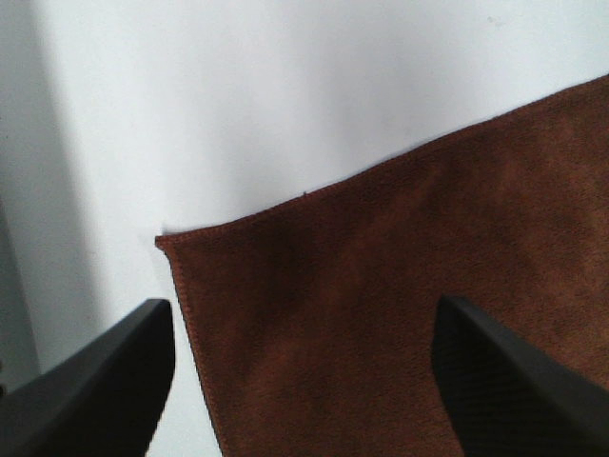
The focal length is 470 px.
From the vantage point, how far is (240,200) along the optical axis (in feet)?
0.75

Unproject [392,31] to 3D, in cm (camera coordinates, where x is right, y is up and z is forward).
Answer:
(4.3, 8.4, 22.5)

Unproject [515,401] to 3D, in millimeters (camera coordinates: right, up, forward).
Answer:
(37, -33, 82)

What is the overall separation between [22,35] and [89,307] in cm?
13.7

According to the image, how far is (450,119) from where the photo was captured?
0.22 m

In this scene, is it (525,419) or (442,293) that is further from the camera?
(442,293)

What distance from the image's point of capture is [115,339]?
0.09 m

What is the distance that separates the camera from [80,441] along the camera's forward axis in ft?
0.24

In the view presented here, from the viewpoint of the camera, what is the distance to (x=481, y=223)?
8.70 inches

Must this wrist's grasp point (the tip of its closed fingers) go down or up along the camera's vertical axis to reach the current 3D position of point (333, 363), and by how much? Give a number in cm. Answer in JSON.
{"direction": "down", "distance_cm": 4.2}

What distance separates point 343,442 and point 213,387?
66 millimetres

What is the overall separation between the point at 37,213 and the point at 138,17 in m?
0.11

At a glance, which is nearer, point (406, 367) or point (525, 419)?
point (525, 419)

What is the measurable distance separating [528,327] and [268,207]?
134 millimetres

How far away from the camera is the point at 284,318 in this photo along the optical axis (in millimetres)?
224

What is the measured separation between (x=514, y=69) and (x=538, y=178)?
5.2cm

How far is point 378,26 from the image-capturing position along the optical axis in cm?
22.6

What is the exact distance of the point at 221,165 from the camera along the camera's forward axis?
0.23 m

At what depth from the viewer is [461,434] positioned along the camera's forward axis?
0.10 metres

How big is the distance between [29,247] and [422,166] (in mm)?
194

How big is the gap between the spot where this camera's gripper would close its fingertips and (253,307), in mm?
108

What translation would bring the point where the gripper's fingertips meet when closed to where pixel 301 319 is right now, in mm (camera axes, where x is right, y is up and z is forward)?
(-1, -22, 103)

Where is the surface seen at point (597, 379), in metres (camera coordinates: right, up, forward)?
(0.136, -0.079, 0.219)

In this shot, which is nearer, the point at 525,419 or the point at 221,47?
the point at 525,419

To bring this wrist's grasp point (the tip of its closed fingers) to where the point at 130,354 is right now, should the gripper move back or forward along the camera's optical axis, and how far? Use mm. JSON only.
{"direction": "back", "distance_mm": 28}
